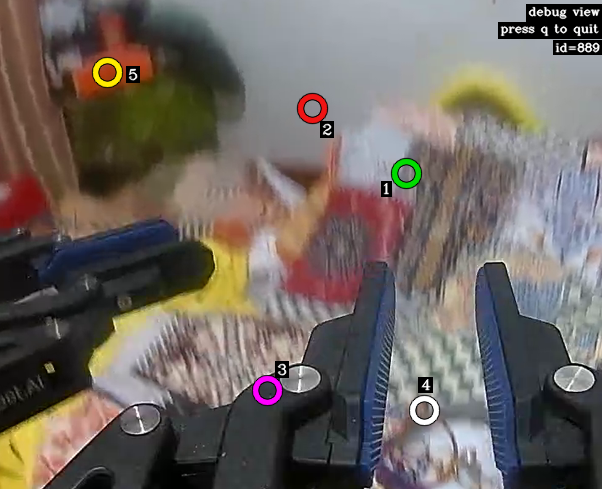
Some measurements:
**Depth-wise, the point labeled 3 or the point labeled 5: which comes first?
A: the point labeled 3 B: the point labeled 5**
A

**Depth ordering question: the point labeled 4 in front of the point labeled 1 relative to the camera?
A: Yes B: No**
A

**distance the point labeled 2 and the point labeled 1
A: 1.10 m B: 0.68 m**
A

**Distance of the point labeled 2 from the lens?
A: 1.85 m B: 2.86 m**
A

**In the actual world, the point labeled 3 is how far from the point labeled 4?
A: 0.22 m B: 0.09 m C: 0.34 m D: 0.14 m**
C

